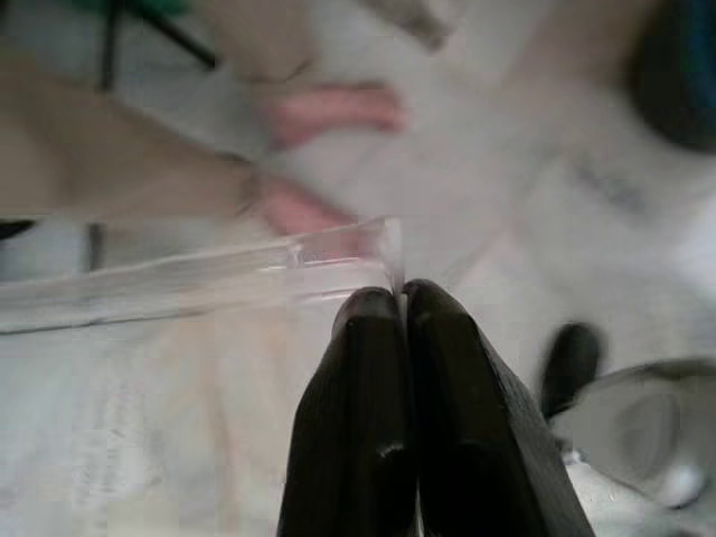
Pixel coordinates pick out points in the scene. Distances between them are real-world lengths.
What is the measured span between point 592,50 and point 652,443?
28.46 inches

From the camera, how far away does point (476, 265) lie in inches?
24.48

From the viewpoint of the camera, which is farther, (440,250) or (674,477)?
(440,250)

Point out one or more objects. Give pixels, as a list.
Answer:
- clear plastic strip (189, 281)

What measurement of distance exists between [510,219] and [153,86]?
2.184ft

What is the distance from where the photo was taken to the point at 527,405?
2.54 inches

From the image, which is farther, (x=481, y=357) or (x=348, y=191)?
(x=348, y=191)

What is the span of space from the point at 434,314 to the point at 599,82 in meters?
0.820

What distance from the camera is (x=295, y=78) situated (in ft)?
1.716

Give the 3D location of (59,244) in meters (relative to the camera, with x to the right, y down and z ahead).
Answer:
(-0.521, -0.037, 0.777)

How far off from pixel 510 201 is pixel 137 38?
72.4cm

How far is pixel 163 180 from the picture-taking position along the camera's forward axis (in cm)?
43.3

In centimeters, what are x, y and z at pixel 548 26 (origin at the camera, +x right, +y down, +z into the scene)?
(32.2, -41.6, 78.6)

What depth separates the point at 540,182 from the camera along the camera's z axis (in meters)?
0.635

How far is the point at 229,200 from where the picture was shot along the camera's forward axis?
1.799ft

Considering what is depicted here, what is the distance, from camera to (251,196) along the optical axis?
0.600m

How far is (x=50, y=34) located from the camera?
0.845 metres

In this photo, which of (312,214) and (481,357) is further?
(312,214)
